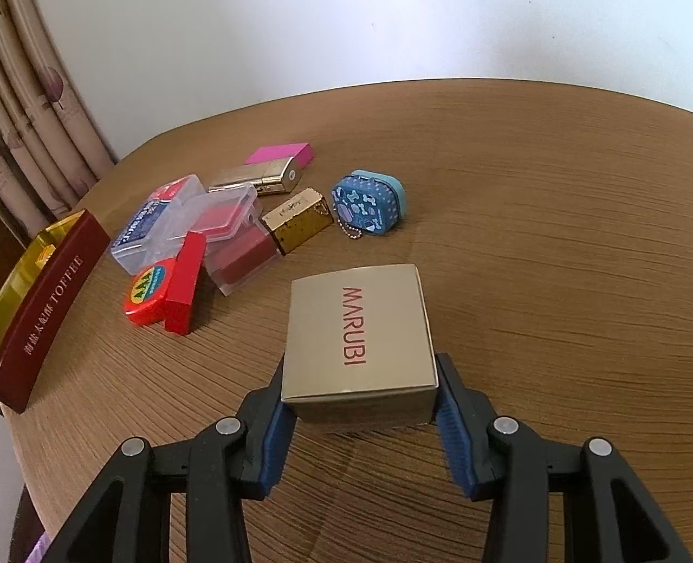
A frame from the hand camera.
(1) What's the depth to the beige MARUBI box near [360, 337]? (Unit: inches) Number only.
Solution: 3.9
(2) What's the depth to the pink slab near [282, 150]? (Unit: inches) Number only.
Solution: 11.4
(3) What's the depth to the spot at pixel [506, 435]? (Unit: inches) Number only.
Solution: 2.7
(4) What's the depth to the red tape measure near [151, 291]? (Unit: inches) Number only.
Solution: 7.8
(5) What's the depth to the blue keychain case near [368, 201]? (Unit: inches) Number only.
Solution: 7.2
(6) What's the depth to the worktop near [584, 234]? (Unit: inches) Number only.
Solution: 6.1
